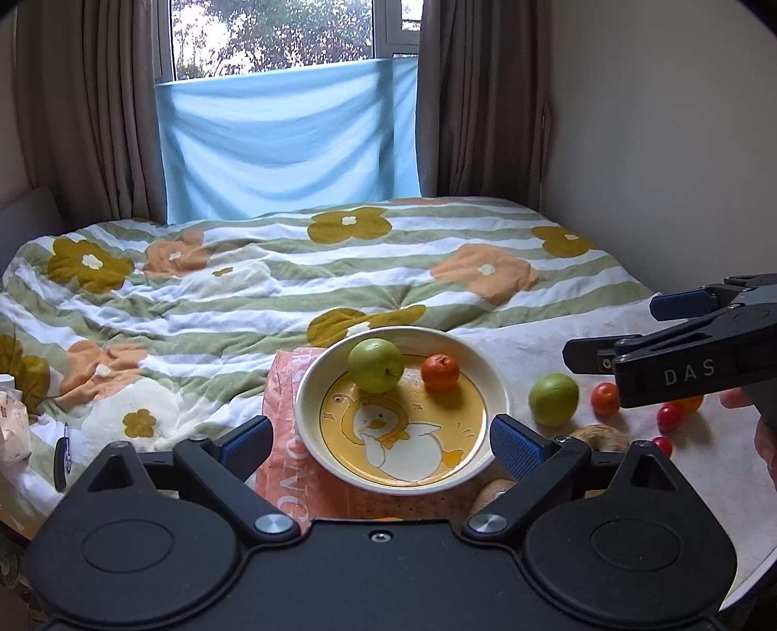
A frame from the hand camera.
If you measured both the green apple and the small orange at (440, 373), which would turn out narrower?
the small orange
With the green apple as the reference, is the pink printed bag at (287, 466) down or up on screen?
down
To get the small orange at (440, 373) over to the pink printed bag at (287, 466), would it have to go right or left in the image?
left
